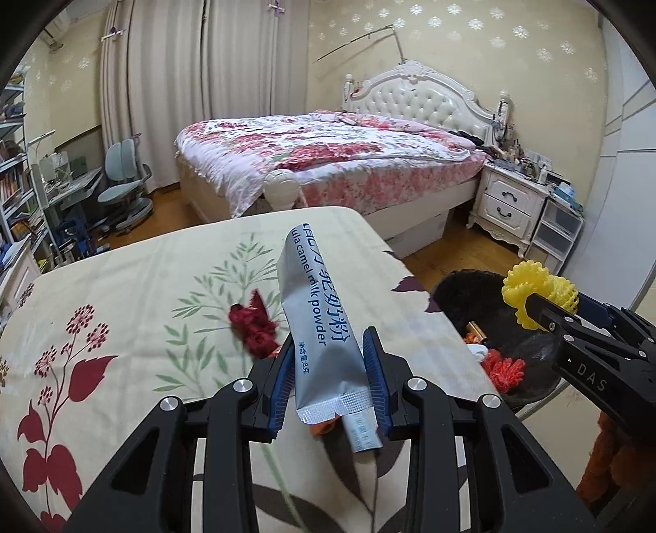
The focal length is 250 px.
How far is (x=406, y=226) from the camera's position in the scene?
1.16 m

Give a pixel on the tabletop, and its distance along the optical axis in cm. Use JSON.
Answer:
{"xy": [124, 288], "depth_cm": 25.5}

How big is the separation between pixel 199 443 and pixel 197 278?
209 millimetres

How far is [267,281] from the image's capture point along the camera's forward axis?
0.28m

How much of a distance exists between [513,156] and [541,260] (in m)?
0.83

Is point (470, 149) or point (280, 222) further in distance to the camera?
point (470, 149)

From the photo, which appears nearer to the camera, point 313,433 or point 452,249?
point 313,433

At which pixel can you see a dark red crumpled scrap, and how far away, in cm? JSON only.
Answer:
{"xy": [253, 329], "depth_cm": 20.4}

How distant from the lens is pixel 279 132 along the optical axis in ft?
3.73

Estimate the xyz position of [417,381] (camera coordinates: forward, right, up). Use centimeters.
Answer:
(7.5, 2.9, -3.5)

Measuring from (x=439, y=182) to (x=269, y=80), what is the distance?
98.64 inches

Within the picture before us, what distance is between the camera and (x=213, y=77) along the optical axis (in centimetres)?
186.1

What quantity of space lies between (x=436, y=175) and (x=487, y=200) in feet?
2.54

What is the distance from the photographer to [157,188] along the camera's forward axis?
2257mm

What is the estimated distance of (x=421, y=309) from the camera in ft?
0.85

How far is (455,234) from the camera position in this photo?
65.75 inches

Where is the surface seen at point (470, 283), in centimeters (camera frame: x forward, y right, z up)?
(42.5, 26.6, -1.4)

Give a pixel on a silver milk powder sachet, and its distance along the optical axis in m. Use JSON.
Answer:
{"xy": [318, 324], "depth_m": 0.104}

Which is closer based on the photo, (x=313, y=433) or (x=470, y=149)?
(x=313, y=433)

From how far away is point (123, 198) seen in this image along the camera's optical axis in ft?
4.97
